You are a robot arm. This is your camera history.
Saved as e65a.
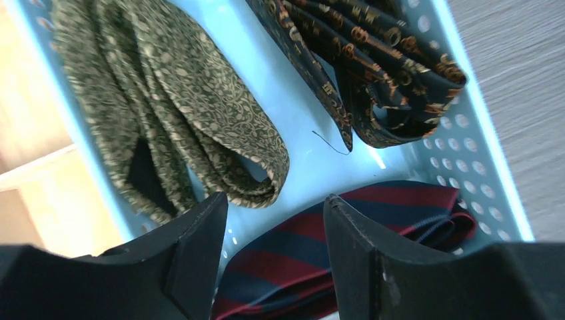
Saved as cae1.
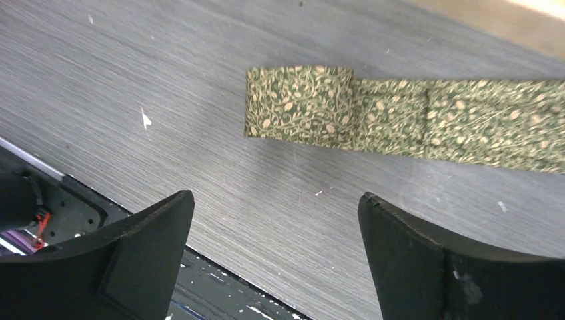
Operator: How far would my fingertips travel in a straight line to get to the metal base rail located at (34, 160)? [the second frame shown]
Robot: 33.5 centimetres, roughly.
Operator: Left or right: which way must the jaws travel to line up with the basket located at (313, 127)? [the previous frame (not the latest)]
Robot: Pretty sure it's right.
